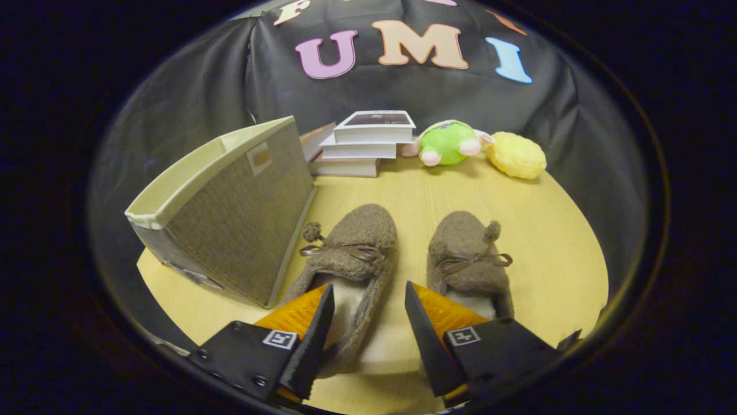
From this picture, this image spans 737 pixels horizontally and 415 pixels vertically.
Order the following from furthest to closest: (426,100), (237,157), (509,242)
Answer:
1. (426,100)
2. (509,242)
3. (237,157)

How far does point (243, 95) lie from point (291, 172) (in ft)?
3.107

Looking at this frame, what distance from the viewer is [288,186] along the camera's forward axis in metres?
0.257

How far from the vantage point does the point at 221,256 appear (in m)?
0.125

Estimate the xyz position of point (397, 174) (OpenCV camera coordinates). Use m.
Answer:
(0.052, -0.100, 0.398)

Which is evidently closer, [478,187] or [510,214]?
[510,214]

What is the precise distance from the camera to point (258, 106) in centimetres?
70.7

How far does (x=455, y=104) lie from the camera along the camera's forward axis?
0.585 meters

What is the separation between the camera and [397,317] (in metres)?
0.178

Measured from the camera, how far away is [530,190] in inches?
12.87

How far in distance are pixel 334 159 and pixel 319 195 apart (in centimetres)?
9.7

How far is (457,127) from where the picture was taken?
34.4 cm

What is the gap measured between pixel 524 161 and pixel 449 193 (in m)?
0.242

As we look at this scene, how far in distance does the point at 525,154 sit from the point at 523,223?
0.731 ft

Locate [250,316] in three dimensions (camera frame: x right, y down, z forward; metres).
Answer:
(-0.157, 0.150, 0.169)

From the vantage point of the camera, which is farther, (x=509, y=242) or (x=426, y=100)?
(x=426, y=100)

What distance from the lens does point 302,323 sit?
84 millimetres
